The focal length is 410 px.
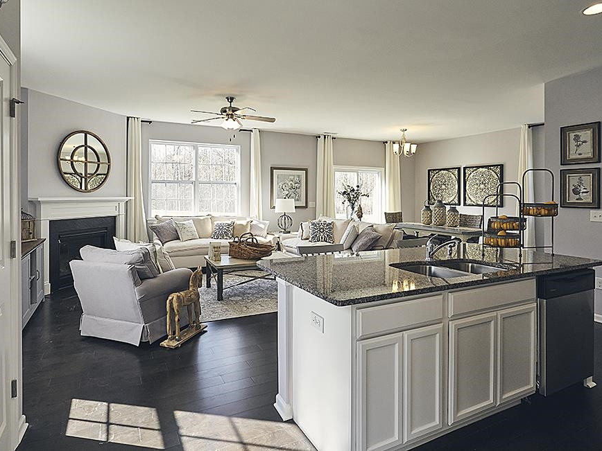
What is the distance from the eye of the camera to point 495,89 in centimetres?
520

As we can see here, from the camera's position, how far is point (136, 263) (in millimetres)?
3436

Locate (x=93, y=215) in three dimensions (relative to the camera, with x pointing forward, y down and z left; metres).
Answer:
(6.10, -0.15, 3.15)

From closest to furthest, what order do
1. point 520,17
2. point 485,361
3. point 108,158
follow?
point 485,361
point 520,17
point 108,158

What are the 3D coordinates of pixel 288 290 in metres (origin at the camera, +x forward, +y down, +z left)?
(2.37, 0.38, 0.07)

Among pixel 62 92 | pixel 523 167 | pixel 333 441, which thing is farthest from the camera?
pixel 523 167

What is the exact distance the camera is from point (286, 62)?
410cm

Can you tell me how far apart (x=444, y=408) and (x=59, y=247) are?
5.33 m

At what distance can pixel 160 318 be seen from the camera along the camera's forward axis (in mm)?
3667

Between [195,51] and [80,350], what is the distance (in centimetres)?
285

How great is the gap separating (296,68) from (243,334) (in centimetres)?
275

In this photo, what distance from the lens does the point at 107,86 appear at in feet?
16.2

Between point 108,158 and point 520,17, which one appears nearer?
point 520,17

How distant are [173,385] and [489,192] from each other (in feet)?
24.6

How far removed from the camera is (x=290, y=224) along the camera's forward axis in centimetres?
859

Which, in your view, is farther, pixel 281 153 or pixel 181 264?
pixel 281 153

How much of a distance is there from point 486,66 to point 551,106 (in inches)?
44.6

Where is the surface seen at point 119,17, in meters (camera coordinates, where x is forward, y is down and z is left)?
(3.02, -1.56, 1.36)

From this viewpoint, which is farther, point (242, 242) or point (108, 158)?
point (108, 158)

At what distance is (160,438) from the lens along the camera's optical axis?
7.11ft

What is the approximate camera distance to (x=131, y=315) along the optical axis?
11.5 ft

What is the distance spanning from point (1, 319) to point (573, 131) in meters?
5.30

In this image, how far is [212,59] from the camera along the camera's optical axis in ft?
13.1
